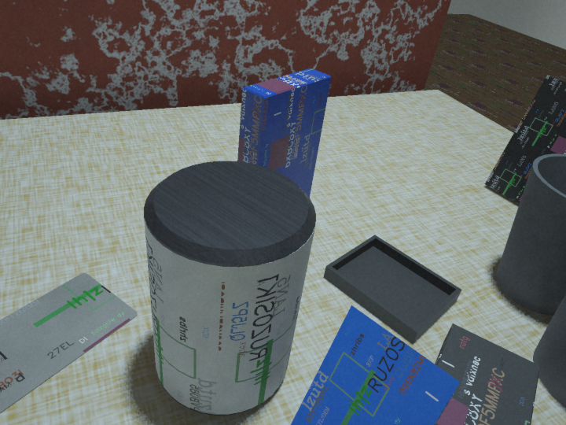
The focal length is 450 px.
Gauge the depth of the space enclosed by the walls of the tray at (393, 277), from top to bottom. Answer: 0.8 centimetres
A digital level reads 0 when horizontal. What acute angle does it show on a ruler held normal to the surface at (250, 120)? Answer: 0°
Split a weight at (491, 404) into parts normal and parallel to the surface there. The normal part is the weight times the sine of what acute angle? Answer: 90°
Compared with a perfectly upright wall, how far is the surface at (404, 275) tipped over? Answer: 90°
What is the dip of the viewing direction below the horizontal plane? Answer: 35°
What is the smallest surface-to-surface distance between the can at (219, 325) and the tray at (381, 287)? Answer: 5.9 centimetres
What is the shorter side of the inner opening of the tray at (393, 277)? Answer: 5.3 centimetres
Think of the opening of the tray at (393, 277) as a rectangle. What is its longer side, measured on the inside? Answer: 6.9 centimetres
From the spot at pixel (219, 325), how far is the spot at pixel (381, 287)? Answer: 16.1 centimetres
